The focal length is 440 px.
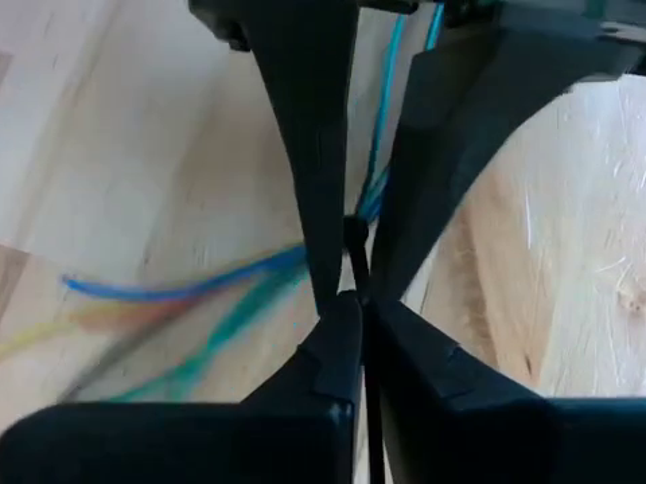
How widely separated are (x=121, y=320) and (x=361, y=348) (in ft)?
0.311

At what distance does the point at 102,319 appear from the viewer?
0.455 ft

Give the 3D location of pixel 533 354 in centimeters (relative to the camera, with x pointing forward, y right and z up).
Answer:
(14.4, 7.1, -3.8)

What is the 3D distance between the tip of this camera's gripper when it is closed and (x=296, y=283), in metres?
0.042

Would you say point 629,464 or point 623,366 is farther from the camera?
point 623,366

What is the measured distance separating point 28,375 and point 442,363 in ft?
0.425

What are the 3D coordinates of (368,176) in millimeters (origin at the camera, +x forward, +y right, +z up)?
(152, 16, 23)

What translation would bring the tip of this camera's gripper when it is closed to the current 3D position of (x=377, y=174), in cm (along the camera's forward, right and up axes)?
(4.3, 0.5, 4.3)

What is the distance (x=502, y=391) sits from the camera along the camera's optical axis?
2.35 inches

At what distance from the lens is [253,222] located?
146 mm

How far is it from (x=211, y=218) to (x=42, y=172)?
0.057m

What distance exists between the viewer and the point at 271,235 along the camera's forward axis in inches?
5.73

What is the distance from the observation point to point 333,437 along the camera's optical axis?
0.112 ft

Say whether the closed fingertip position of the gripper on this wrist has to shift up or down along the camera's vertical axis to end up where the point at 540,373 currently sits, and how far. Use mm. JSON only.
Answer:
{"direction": "down", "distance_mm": 25}

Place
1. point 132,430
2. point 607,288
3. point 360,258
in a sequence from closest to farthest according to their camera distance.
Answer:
point 132,430
point 360,258
point 607,288

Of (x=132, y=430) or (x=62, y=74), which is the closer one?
(x=132, y=430)

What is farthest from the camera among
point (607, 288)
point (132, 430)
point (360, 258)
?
point (607, 288)

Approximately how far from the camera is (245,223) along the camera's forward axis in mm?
146

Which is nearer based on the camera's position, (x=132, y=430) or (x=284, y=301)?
(x=132, y=430)

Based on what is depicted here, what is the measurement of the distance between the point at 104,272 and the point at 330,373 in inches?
4.11

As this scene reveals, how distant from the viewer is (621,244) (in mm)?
151

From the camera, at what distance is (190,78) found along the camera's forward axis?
0.152 meters

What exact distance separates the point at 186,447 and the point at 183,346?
0.362ft

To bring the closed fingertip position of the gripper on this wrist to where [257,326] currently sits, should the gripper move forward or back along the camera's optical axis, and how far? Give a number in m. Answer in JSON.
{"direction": "forward", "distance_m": 0.032}

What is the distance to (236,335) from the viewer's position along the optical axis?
0.140 metres

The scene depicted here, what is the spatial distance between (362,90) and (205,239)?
0.250 ft

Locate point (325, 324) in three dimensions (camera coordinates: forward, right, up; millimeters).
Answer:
(83, 0, -16)
